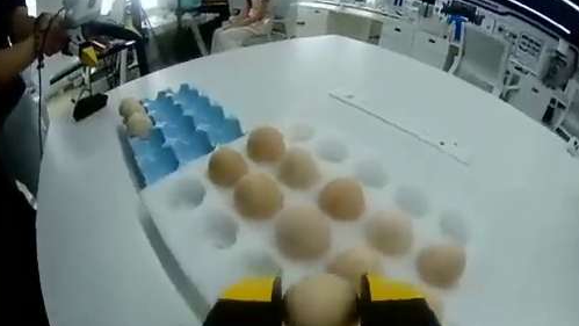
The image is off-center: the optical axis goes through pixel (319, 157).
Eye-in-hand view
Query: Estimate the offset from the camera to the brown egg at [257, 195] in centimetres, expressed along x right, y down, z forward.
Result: (-5.3, 2.8, 19.8)
